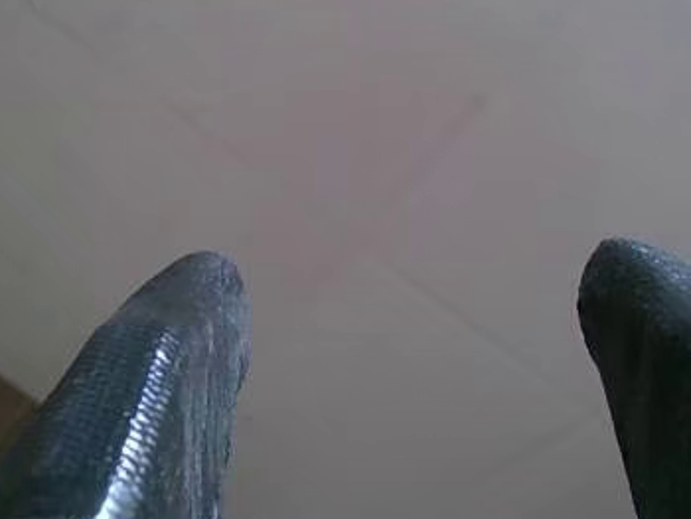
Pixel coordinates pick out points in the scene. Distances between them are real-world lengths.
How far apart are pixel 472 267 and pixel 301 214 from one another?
107 mm

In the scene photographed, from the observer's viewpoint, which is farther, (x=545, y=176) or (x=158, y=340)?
(x=545, y=176)

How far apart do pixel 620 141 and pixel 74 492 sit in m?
0.354

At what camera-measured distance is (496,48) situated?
1.193 feet

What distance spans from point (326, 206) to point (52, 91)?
0.188 m

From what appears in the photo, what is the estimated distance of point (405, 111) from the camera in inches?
15.90

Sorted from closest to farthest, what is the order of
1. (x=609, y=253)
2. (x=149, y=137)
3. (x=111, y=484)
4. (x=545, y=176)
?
(x=111, y=484)
(x=609, y=253)
(x=545, y=176)
(x=149, y=137)

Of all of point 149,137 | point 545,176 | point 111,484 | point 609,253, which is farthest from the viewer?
point 149,137

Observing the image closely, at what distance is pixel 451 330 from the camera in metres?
0.492

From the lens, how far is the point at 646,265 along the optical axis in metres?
0.090

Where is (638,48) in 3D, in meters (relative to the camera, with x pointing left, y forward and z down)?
(-0.127, 0.340, -0.092)

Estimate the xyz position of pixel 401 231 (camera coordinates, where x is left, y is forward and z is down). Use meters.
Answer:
(-0.032, 0.457, -0.016)

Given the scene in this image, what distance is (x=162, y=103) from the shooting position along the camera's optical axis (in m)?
0.464

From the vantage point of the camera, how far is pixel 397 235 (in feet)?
1.508

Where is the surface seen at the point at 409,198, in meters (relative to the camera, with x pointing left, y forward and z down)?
(-0.035, 0.439, -0.034)

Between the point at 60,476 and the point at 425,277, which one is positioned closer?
the point at 60,476

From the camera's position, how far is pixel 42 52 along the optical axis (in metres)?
0.475

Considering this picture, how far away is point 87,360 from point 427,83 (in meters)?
0.339

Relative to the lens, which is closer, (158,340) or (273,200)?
(158,340)

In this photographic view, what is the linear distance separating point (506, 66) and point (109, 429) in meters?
0.335

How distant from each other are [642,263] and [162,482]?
0.058 meters

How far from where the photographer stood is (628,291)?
3.50 inches

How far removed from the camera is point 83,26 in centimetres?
45.0
